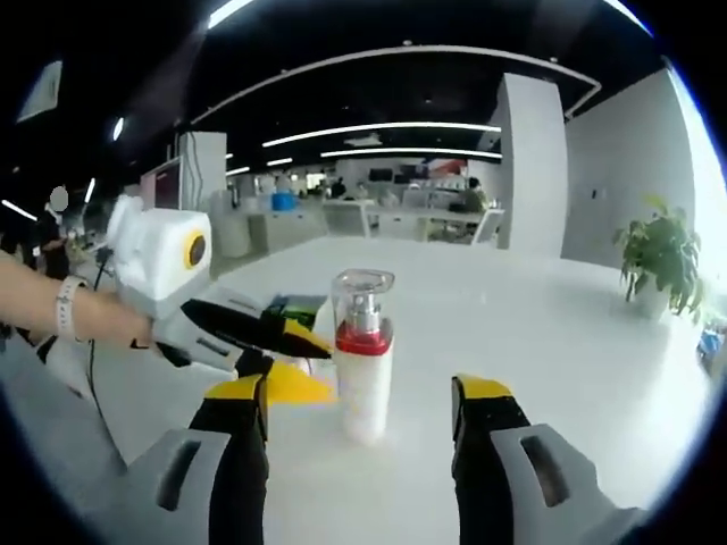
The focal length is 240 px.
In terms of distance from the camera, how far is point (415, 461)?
16.8cm

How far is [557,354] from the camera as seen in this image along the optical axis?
27.6cm

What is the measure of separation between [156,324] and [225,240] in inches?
155.83

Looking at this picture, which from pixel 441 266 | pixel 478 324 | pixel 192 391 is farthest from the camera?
pixel 441 266

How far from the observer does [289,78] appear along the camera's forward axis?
8.429 ft

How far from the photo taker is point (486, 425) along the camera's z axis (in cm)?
6.0

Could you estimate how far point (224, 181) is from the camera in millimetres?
4194

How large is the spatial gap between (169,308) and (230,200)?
13.869 ft

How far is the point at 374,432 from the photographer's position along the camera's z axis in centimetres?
18.9

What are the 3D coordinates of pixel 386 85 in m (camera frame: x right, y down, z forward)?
(0.415, -2.868, 2.841)

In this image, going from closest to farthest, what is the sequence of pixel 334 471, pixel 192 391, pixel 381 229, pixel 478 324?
pixel 334 471, pixel 192 391, pixel 478 324, pixel 381 229

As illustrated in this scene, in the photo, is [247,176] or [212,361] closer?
[212,361]

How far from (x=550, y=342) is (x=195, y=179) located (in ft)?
16.617

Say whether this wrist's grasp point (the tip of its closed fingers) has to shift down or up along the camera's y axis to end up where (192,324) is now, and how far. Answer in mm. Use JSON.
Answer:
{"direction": "up", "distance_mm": 20}

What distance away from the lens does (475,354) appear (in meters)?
0.314

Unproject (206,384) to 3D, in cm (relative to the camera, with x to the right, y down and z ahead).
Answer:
(-20.9, 15.2, 25.3)

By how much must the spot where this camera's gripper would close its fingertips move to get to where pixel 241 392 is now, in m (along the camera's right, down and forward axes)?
(-0.059, -0.007, -0.048)

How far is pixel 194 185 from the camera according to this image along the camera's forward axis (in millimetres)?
3531

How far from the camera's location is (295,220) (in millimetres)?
2779

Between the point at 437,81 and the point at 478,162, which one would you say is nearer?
the point at 437,81

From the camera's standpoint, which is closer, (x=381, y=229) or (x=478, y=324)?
(x=478, y=324)

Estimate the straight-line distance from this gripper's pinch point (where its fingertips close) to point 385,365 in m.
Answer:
0.034

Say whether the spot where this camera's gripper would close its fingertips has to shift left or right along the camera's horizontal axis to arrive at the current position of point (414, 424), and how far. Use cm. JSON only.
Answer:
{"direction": "right", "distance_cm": 4.6}

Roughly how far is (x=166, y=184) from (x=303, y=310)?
595 millimetres

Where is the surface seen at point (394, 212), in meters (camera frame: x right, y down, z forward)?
(0.359, -0.616, 2.391)

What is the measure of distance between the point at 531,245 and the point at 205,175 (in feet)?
17.909

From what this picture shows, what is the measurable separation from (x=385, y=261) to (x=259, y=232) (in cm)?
328.1
